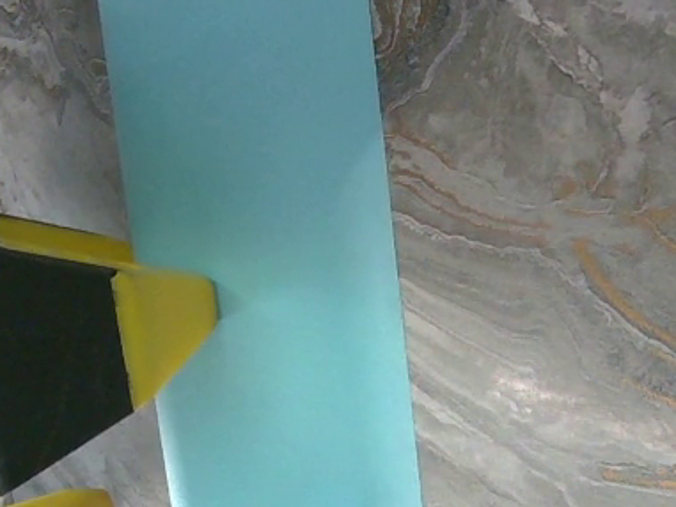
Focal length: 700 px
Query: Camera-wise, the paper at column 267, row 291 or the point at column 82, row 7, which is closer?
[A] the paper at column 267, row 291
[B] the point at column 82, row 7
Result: [A]
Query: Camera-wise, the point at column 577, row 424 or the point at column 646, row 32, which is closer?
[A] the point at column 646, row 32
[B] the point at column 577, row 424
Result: [A]
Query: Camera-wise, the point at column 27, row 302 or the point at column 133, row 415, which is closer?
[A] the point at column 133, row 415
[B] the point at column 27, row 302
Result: [B]
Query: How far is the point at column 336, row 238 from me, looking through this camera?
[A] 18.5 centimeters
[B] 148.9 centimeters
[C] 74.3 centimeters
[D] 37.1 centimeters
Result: [A]
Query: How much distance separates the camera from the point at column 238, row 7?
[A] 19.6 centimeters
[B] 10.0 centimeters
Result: [A]
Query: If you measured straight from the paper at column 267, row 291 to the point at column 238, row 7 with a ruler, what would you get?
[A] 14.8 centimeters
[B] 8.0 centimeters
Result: [B]
